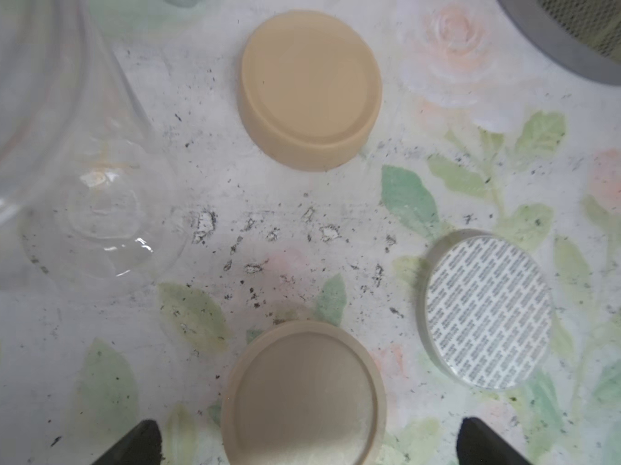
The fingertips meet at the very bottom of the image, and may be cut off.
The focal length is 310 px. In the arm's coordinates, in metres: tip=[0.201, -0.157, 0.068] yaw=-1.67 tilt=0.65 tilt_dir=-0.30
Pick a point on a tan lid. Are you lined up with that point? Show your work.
Tan lid: pixel (302, 412)
Going straight down, the gripper lands at: (299, 400)
Gap right in the image ≈ 0.001 m
Gap up in the image ≈ -0.005 m
Image right, in the arm's axes = (cos(yaw), sin(yaw)) = (cos(-1.67), sin(-1.67)) = (-0.099, -0.995)
Image up, in the arm's axes = (-sin(yaw), cos(yaw)) = (0.995, -0.099)
Move = gap right × image right + gap up × image up = 0.001 × (-0.099, -0.995) + (-0.005) × (0.995, -0.099) = (-0.005, -0.001) m
New position = tip + move = (0.201, -0.157) + (-0.005, -0.001) = (0.196, -0.158) m
Length of the move = √((-0.005)² + (-0.001)²) = 0.005 m
Lined up (within 0.02 m)? 0.005 < 0.02, so yes
